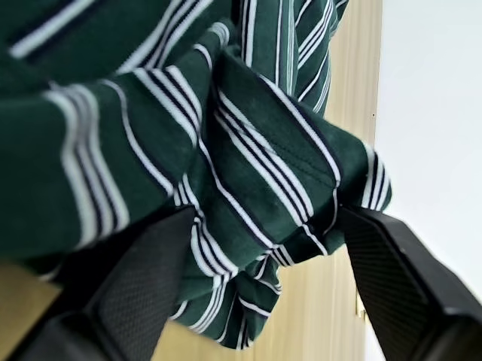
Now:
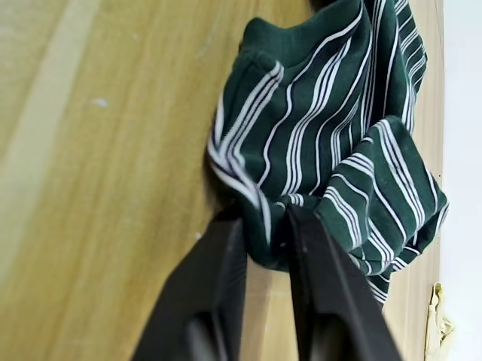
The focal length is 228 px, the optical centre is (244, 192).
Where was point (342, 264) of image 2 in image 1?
on the gripper
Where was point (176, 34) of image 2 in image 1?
out of view
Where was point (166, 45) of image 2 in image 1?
out of view
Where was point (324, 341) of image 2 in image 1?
on the gripper
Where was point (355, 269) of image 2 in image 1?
on the gripper
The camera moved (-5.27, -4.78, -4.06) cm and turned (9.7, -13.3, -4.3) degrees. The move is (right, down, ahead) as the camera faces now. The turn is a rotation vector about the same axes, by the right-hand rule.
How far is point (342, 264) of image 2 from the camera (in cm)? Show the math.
Same point in image 1: it moves with the camera, so can't triangulate
Depth ~ 6.5 cm
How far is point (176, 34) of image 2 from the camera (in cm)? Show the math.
Same point in image 1: out of view, so can't triangulate
Depth ~ 8.6 cm
